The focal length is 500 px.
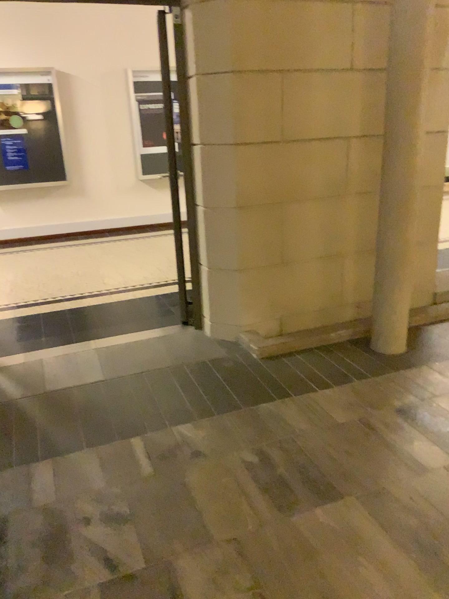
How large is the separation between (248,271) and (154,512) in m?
1.75

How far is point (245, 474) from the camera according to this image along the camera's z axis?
213 centimetres

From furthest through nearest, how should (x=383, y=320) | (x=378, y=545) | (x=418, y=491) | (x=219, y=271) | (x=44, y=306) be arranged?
(x=44, y=306), (x=219, y=271), (x=383, y=320), (x=418, y=491), (x=378, y=545)

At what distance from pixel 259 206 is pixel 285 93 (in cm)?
69

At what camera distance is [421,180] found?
288 cm

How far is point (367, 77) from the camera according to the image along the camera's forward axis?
10.5ft

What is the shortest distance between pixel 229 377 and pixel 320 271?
3.55 feet

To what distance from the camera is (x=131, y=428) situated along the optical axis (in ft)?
8.13

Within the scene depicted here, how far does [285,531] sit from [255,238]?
1.89 meters

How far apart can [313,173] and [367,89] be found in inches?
25.2

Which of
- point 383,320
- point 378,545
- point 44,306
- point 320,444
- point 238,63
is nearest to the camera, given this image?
point 378,545

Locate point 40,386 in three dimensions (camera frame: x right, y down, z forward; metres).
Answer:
(-1.08, 0.55, 2.91)

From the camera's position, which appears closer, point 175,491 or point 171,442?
point 175,491

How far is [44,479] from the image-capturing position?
6.99ft

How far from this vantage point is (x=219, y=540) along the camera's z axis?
180 centimetres

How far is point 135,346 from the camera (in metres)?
3.39

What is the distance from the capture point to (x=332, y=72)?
310 cm

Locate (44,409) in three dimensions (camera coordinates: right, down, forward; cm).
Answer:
(-96, 63, 266)

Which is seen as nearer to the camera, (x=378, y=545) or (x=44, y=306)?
(x=378, y=545)

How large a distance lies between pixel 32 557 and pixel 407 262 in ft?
7.99

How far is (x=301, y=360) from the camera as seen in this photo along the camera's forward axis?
10.2 feet

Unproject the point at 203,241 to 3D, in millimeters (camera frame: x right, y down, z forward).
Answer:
(-134, -346, 3305)

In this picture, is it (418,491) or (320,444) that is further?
(320,444)
